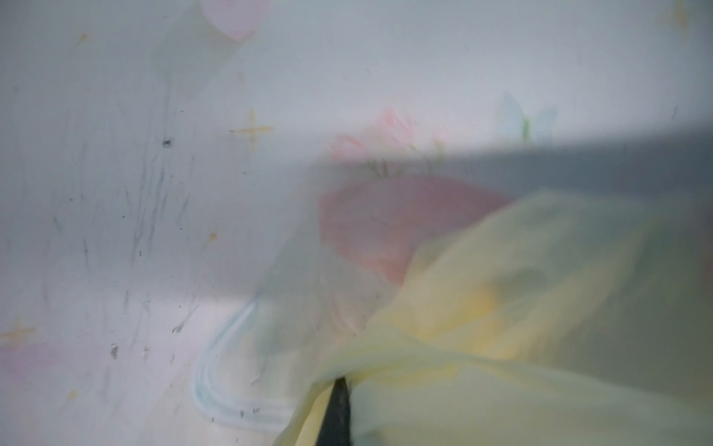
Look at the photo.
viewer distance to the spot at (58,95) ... 17 centimeters
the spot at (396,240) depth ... 17 centimeters
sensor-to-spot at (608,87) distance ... 19 centimeters
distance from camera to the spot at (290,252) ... 17 centimeters
